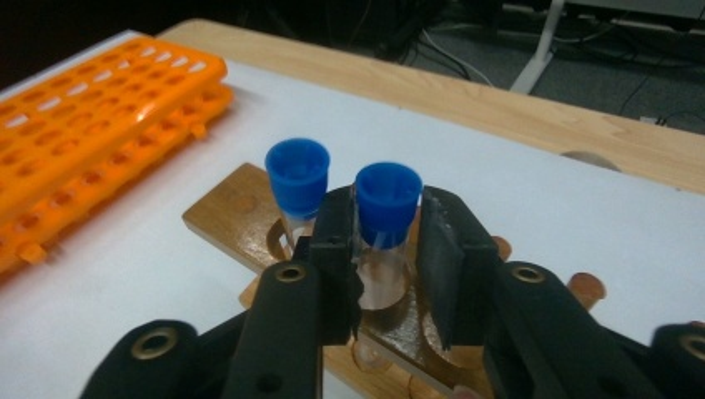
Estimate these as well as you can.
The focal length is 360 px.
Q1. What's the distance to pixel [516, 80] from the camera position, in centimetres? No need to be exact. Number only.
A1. 139

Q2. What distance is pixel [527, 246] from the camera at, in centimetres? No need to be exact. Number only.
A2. 21

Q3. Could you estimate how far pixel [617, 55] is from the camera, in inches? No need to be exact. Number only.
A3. 59

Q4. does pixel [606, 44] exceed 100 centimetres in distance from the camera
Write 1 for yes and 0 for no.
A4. 1

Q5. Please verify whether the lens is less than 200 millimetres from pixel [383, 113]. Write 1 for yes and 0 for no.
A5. 0

